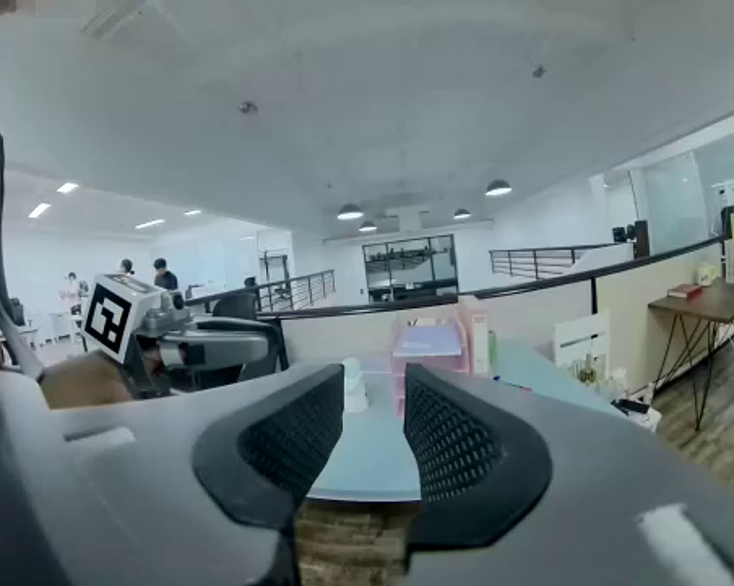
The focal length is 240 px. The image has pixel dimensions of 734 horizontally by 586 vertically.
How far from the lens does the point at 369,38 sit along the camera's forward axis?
1.686 metres

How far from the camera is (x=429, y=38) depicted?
5.608ft

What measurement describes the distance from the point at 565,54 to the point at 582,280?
3.332 m

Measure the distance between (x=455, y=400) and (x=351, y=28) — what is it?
3.012 m

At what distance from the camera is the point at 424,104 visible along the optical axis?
2855 mm

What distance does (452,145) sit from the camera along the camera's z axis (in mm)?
4023

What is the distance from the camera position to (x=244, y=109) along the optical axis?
1.827m

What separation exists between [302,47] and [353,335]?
280.7 centimetres

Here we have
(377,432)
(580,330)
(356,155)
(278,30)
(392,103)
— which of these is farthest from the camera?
(356,155)

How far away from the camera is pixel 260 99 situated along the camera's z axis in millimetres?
2283

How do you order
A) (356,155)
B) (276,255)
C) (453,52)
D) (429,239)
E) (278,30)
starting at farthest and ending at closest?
(429,239), (276,255), (356,155), (453,52), (278,30)

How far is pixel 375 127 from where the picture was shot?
3.310 meters

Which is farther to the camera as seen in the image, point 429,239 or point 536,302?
point 429,239

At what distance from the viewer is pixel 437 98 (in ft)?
8.950

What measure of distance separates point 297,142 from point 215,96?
1513 millimetres

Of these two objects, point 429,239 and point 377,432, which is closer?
point 377,432

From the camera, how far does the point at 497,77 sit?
226.3cm

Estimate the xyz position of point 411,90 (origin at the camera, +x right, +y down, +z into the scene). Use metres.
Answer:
(0.608, -2.713, 2.544)

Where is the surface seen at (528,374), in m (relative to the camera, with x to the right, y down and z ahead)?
(0.624, 0.340, 0.854)

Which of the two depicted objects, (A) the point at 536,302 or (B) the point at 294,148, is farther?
(B) the point at 294,148

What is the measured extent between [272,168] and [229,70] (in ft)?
6.175

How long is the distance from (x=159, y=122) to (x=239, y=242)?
11.256ft

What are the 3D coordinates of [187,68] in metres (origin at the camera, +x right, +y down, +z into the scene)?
(-1.938, -2.221, 1.523)
